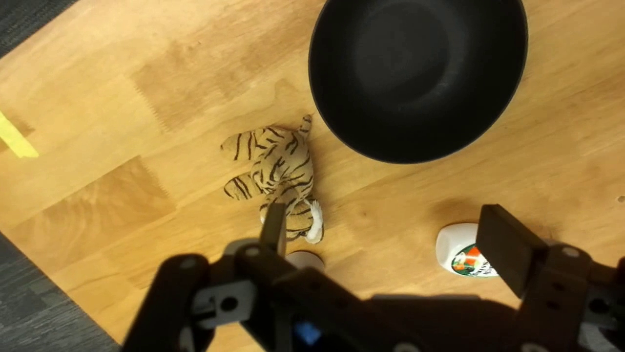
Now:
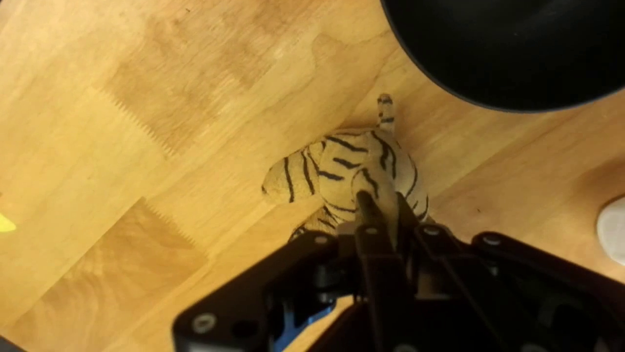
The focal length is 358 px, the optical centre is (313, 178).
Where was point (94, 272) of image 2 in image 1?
[89, 200]
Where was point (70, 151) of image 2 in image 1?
[94, 112]
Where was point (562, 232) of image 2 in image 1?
[415, 239]
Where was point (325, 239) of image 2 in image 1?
on the gripper
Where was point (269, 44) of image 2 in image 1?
[248, 77]
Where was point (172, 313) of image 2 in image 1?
[139, 241]
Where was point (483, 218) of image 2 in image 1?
[367, 220]
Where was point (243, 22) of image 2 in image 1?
[234, 59]
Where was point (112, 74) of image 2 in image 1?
[138, 69]
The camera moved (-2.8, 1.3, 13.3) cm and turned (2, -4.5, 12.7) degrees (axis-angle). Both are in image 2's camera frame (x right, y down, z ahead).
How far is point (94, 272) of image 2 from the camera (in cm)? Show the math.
Same point in image 1: (89, 200)
Lens distortion: small
With the camera's turn undone = (89, 200) rotated by (-2, 4.5, -12.7) degrees = (136, 255)
Parallax in x = 136 - 94 = 42 px
Pixels from centre = 136 - 313 = -177 px
Depth = (focal length * move right - pixels from centre * move ahead) / parallax = (358 * (-2.8) - (-177) * 13.3) / 42 = (-1002.4 - (-2354.1)) / 42 = 1351.7 / 42 = 32.2 cm
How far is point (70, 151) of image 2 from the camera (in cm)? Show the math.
Same point in image 1: (94, 112)
Lens distortion: small
With the camera's turn undone = (94, 112) rotated by (-2, 4.5, -12.7) degrees = (124, 172)
Parallax in x = 124 - 70 = 54 px
Pixels from centre = 124 - 313 = -189 px
Depth = (focal length * move right - pixels from centre * move ahead) / parallax = (358 * (-2.8) - (-189) * 13.3) / 54 = (-1002.4 - (-2513.7)) / 54 = 1511.3 / 54 = 28.0 cm
